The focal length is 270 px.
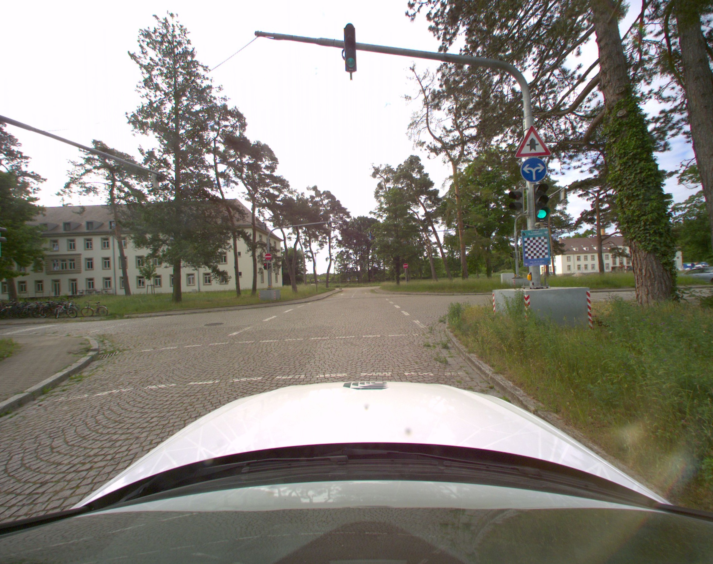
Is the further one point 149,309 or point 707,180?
point 149,309

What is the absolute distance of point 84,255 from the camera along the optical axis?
154ft

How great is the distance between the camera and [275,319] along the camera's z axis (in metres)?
11.8

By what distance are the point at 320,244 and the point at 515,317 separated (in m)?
54.7

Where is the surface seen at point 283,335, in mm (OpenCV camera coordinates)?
(-2353, 1620, 8005)

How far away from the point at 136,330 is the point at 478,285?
2488cm

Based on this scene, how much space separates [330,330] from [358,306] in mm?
7346

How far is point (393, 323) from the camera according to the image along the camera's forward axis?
29.9 feet

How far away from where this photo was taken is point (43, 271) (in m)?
46.9

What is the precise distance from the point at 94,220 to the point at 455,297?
217ft

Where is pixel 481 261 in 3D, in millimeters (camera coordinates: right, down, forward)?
(16036, -2517, 35716)

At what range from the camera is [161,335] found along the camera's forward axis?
30.5 feet

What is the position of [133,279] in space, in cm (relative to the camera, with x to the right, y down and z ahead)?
(-4003, -10, 4683)

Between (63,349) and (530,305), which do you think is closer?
(530,305)

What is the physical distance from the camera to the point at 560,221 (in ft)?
176

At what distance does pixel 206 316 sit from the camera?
46.4ft

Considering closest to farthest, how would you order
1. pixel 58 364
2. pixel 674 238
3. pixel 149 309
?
pixel 58 364 → pixel 674 238 → pixel 149 309

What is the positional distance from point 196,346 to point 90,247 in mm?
62277

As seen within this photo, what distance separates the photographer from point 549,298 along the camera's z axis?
226 inches

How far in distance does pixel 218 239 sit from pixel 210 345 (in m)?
17.2

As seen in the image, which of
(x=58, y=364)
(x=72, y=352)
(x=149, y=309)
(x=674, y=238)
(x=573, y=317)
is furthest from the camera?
(x=149, y=309)

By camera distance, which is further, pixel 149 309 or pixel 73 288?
pixel 73 288

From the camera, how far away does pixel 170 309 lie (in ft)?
60.0
